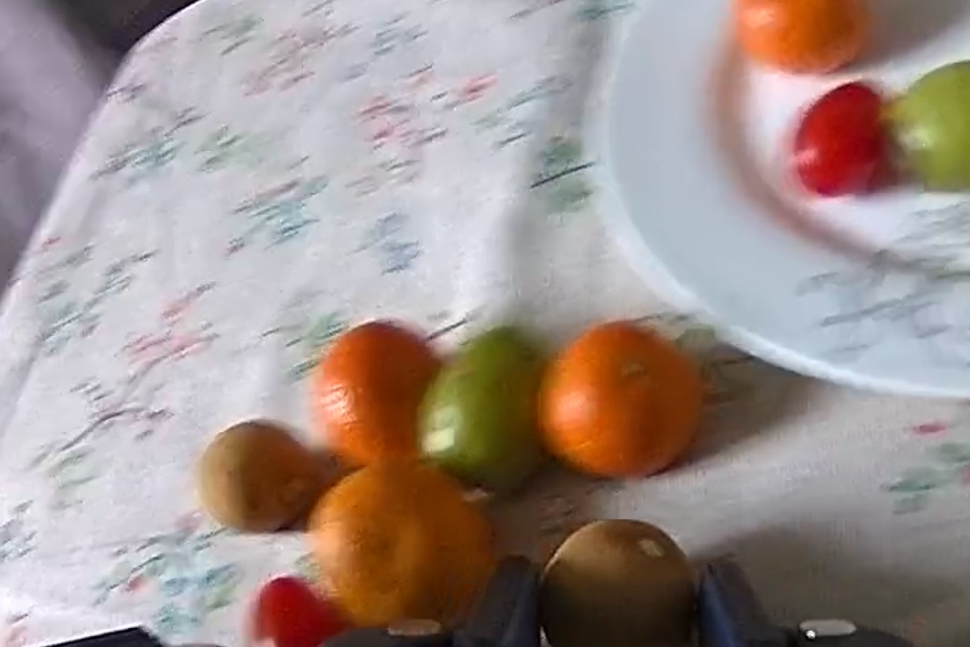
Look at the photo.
Edge to edge, the orange fruit near [624, 392] spans 3 cm.
The round tan fruit near [616, 600] has a depth from the camera of 13 cm.
The range from the camera to the green fruit near [963, 128] is 19 cm.
